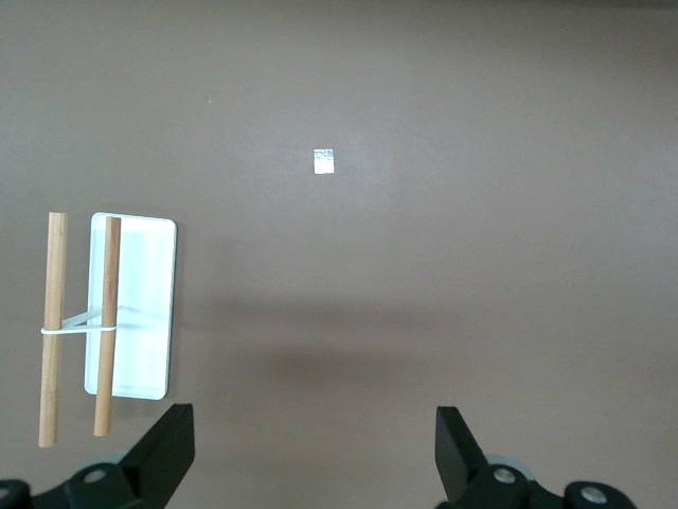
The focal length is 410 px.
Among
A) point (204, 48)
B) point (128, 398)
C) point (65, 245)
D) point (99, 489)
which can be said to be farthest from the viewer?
point (128, 398)

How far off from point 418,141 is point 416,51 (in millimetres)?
114

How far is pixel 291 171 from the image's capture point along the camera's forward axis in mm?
533

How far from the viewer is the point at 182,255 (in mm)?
538

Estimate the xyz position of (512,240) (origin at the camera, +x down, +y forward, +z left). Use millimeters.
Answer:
(-25, 546, -226)

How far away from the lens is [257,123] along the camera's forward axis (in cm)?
52.7

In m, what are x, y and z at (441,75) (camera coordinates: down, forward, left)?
(-0.236, 0.526, -0.127)

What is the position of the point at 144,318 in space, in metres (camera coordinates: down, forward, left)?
(0.079, 0.540, 0.261)

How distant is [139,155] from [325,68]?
0.869ft

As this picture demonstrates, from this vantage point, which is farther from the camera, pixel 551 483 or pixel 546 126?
pixel 551 483

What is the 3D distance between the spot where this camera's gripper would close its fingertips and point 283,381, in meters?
0.41

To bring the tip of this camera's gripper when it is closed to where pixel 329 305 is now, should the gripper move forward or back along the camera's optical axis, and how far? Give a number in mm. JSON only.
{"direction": "forward", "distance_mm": 384}

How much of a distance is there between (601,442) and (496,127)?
0.46m

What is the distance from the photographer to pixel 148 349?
0.54 m

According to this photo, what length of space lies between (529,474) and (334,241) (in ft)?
1.40

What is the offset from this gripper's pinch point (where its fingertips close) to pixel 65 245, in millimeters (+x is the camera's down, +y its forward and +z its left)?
(-76, 241, 266)

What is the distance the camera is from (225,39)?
517 millimetres

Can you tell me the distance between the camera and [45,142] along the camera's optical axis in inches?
20.60

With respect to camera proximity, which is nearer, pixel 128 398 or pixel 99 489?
pixel 99 489

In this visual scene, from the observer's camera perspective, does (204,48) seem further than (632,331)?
No

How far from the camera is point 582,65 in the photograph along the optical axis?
1.735 feet

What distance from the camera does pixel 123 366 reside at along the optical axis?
21.41 inches

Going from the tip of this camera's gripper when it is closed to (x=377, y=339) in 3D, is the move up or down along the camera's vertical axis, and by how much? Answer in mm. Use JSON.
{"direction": "down", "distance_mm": 47}

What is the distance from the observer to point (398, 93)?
0.53 meters

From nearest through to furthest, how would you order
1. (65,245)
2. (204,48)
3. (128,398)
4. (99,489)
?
1. (99,489)
2. (65,245)
3. (204,48)
4. (128,398)

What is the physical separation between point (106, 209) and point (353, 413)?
0.42 m

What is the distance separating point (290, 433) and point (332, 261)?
0.798 ft
